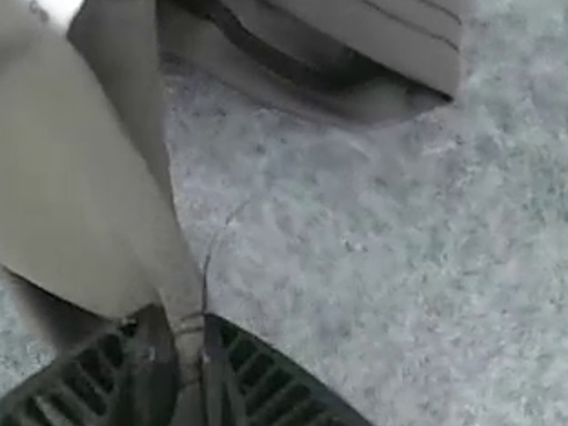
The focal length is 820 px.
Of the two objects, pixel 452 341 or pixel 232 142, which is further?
pixel 452 341

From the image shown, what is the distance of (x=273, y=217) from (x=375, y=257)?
0.033 metres

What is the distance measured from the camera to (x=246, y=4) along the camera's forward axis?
213mm

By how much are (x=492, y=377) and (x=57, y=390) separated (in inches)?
6.93

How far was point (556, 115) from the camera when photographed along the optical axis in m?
0.237

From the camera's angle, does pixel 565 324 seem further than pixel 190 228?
Yes

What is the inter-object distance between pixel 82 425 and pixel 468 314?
0.542ft

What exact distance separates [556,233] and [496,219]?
0.77 inches

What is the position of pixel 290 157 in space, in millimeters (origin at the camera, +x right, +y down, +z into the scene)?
(2, -15, 226)

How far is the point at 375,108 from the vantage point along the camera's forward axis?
227mm

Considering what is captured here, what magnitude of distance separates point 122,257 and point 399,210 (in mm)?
105

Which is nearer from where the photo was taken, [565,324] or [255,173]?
[255,173]

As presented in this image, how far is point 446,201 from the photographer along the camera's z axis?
238 mm

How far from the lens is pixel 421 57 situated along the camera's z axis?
223mm

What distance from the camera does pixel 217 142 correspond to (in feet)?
0.727

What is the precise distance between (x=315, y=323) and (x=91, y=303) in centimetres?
9.6

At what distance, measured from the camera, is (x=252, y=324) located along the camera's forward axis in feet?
0.778

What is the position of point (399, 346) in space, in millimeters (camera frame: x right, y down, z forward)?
(34, 40, 247)

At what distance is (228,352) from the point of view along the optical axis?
0.124 m

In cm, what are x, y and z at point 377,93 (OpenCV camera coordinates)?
(2.6, -3.3, 22.5)

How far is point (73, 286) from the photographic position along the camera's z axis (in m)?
0.159
